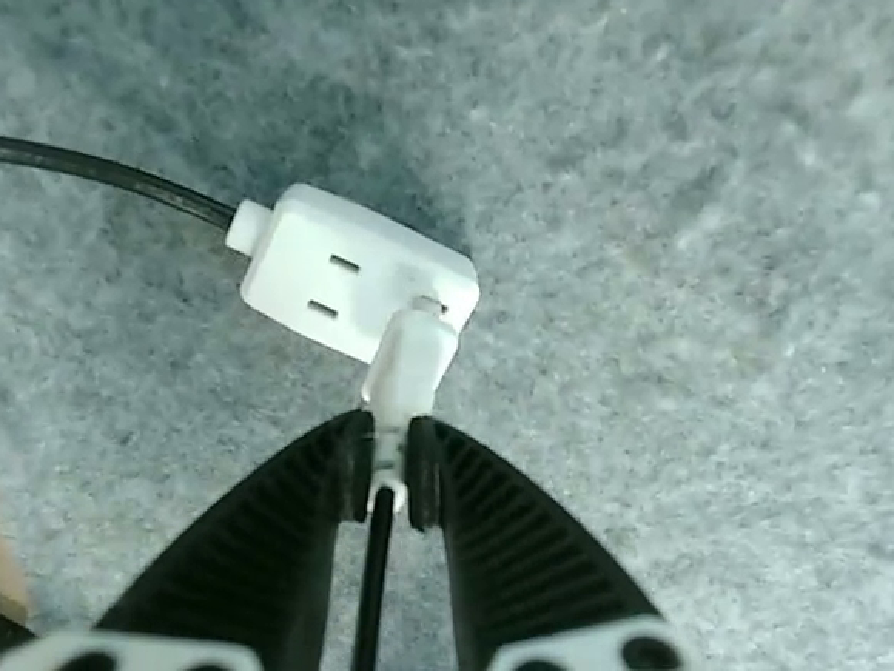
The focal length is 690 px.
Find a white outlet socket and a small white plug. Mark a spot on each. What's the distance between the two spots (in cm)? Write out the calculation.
White outlet socket: pixel (353, 275), depth ~ 14.9 cm
Small white plug: pixel (410, 361), depth ~ 13.0 cm
Difference in the image plane ~ 2.1 cm
Depth difference = 14.9 - 13.0 = 1.9 cm
Straight-line distance = sqrt(difference in the image plane**2 + depth difference**2) = sqrt(2.1**2 + 1.9**2) = 2.8 cm
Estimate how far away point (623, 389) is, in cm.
17.9
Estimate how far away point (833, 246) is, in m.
0.16
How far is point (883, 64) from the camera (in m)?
0.14
